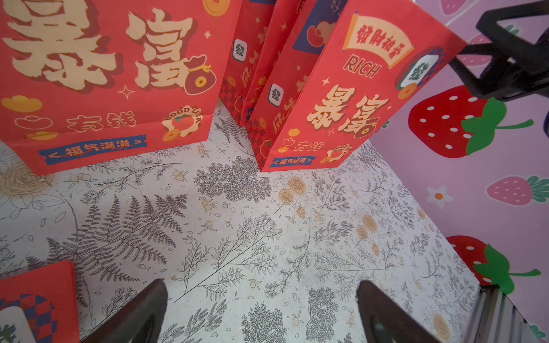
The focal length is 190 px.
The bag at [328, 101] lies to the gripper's right.
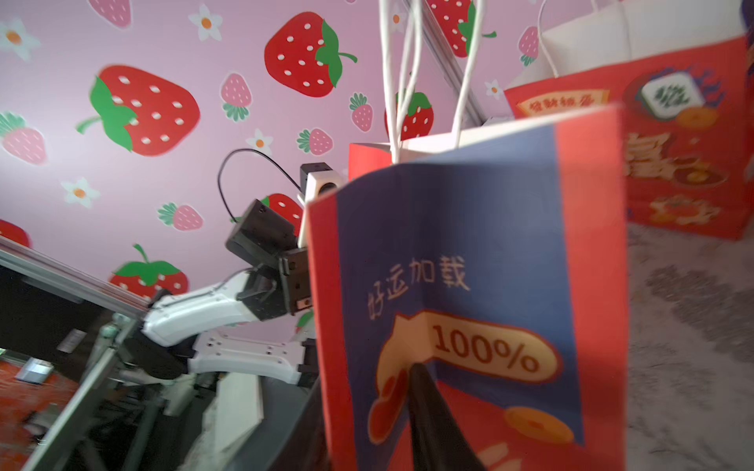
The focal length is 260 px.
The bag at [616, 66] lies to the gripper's right.
